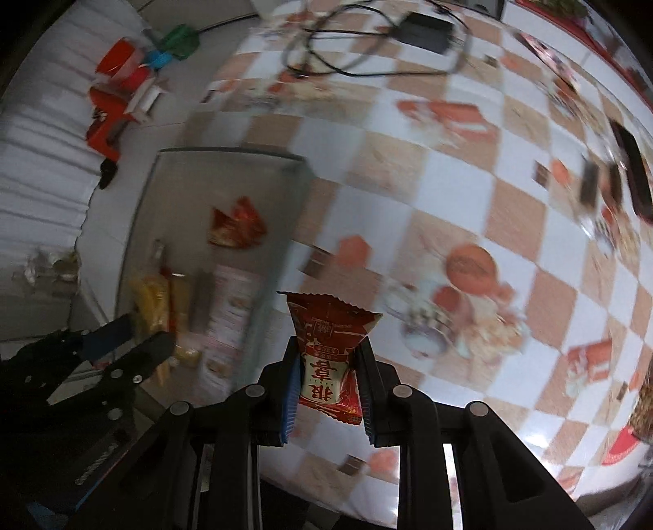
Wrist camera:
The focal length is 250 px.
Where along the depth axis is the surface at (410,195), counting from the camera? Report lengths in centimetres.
26.5

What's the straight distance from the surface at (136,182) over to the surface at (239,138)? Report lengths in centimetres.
145.4

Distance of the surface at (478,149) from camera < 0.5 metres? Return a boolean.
True

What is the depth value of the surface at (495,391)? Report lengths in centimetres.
23.5

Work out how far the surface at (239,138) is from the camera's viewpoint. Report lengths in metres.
0.311

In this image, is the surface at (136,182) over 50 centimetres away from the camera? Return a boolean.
True

